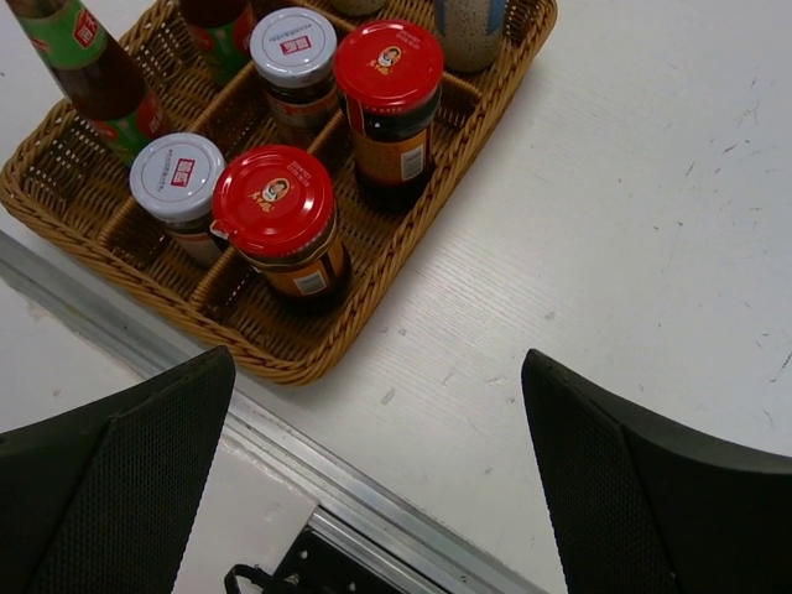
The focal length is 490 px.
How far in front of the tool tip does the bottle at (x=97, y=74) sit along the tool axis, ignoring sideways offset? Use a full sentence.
In the gripper's forward direction, the gap from the tips to the bottle at (x=97, y=74) measures 8.8 in.
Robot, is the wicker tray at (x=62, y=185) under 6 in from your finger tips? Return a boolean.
false
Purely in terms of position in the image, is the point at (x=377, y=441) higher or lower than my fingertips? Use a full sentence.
In the image, the point at (x=377, y=441) appears lower than the fingertips.
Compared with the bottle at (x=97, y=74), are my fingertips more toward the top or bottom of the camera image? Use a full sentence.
The fingertips are closer to the bottom edge than the bottle at (x=97, y=74).
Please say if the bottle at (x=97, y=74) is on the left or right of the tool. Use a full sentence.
Aligning the TCP with the bottle at (x=97, y=74) requires a shift to the left.
